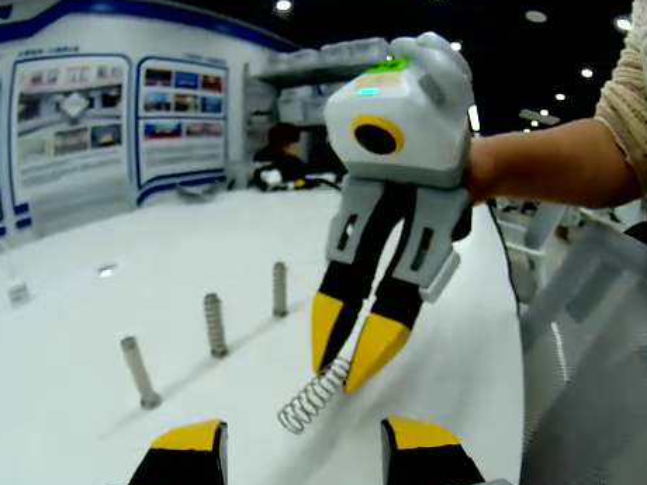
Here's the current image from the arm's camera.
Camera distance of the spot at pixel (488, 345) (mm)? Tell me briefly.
In this image, the depth of the spot at pixel (488, 345) is roughly 262 millimetres.

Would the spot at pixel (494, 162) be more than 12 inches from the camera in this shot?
No.

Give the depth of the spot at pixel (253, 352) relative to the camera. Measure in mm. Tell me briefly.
Relative to the camera, the spot at pixel (253, 352) sits at a depth of 243 millimetres.

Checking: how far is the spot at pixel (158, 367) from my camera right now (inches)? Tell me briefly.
From where the picture was taken, the spot at pixel (158, 367) is about 8.2 inches away.

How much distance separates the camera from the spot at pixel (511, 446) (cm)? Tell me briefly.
Along the camera's viewing axis, the spot at pixel (511, 446) is 14.1 centimetres out.

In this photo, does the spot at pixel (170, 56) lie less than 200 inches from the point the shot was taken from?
Yes.

